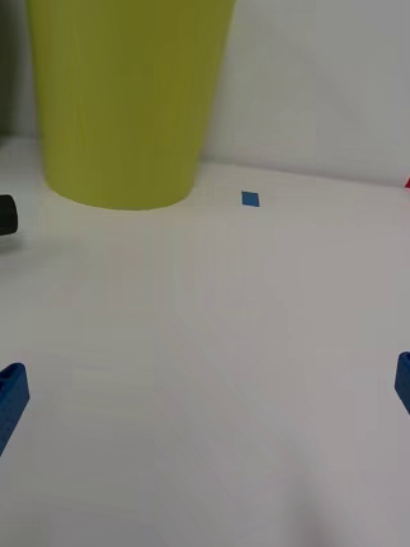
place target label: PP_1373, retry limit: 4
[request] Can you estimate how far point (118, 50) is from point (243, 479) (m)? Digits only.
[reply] 0.323
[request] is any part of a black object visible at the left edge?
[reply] Yes, part of one.
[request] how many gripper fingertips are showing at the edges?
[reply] Two gripper fingertips are showing, one on each side.
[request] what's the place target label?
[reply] The place target label is PP_1373.
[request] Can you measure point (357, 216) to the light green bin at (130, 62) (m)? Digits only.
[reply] 0.297
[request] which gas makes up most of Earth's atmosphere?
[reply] Nitrogen
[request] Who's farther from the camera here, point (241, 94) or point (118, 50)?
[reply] point (241, 94)
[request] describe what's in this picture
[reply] A large yellow-green container stands on a white surface near a small flat blue square, with a dark rounded object cut off at the left and a bit of red at the far right.
